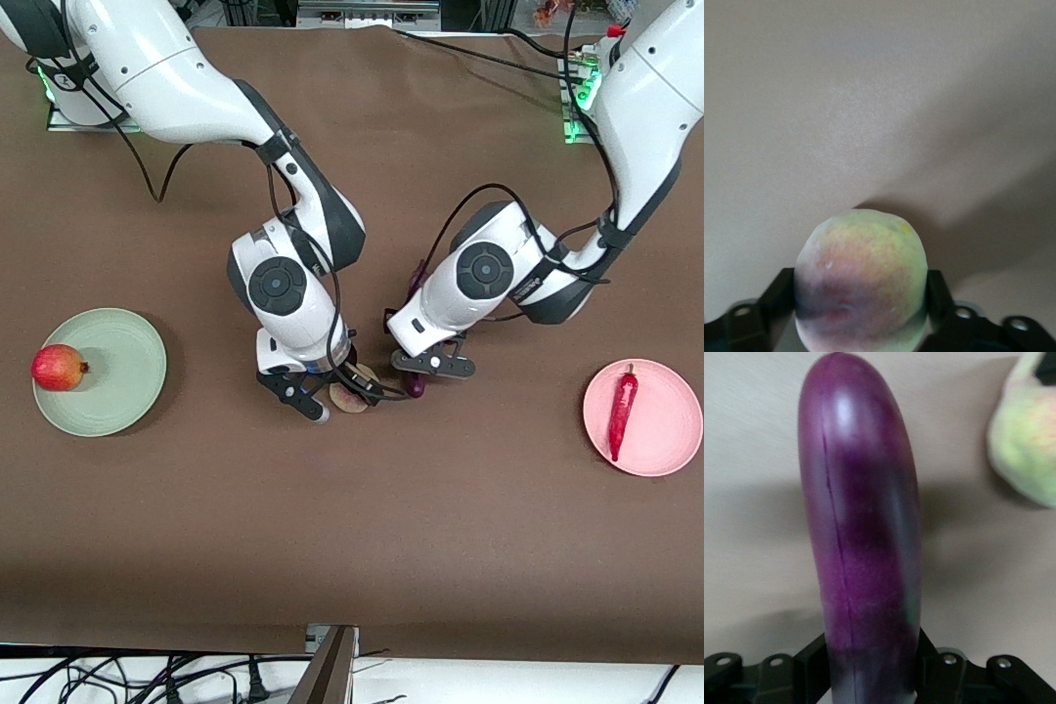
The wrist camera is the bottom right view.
> How far would the fingers have to move in a straight line to touch the purple eggplant seen at [862, 523]? Round it.
10 cm
